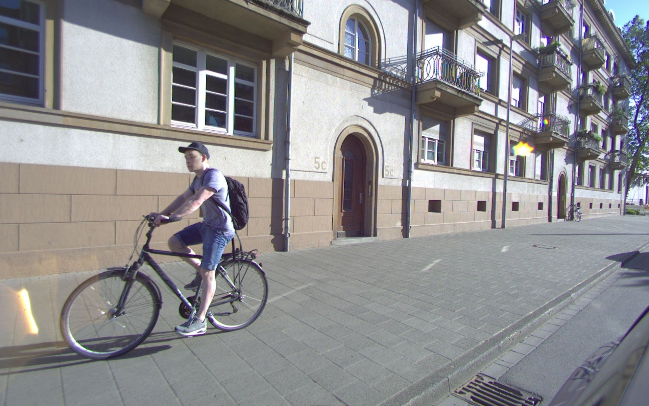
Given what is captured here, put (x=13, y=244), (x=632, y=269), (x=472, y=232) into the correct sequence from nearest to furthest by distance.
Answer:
(x=13, y=244)
(x=632, y=269)
(x=472, y=232)

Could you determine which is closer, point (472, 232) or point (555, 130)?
point (472, 232)

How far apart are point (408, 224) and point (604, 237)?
7829 millimetres

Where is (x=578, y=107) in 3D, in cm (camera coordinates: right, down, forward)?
(1721, -586, 2238)

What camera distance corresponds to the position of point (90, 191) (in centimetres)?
531

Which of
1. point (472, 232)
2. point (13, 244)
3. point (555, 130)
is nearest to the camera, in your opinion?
point (13, 244)

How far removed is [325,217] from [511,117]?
12015mm

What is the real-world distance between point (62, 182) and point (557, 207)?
2369 cm

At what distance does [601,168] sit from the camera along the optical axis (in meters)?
27.0

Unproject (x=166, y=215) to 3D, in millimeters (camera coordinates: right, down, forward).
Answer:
(-1402, 147, 3069)

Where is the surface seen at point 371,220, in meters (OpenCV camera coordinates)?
(1.48, 0.59, 9.72)

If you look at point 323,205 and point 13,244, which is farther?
point 323,205

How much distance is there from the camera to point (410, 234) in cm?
1068

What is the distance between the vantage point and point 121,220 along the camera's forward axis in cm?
562

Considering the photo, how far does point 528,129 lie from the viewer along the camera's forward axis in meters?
16.7

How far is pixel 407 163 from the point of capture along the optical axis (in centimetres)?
1059

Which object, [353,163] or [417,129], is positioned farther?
[417,129]

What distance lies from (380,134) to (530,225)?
10465 millimetres

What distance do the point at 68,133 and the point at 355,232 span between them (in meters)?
6.91

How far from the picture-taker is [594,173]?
2668cm

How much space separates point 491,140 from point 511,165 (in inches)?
99.8

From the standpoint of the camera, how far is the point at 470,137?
13.1 meters

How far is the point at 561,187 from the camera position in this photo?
21640 millimetres
